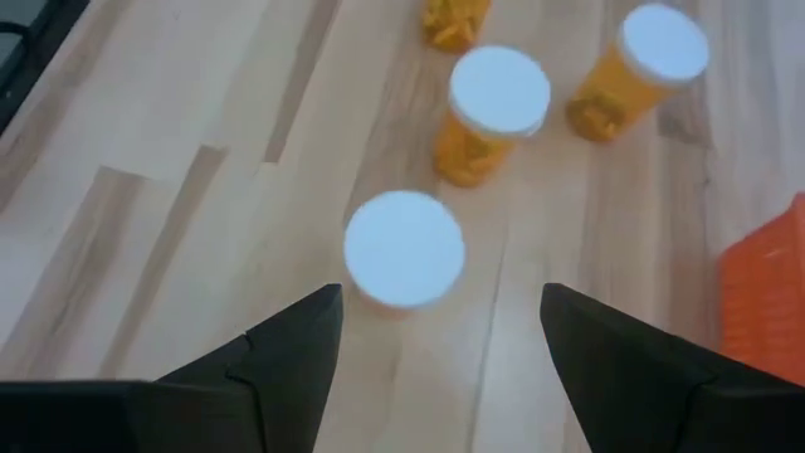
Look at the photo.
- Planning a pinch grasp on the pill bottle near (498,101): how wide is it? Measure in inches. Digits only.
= 1.5
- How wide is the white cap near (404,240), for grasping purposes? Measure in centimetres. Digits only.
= 4.4
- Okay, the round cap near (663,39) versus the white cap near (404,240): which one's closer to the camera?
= white cap
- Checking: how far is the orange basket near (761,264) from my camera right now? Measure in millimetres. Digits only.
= 201
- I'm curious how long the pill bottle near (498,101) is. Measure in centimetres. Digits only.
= 7.2
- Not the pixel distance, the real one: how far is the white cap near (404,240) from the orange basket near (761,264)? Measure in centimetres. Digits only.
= 18.6
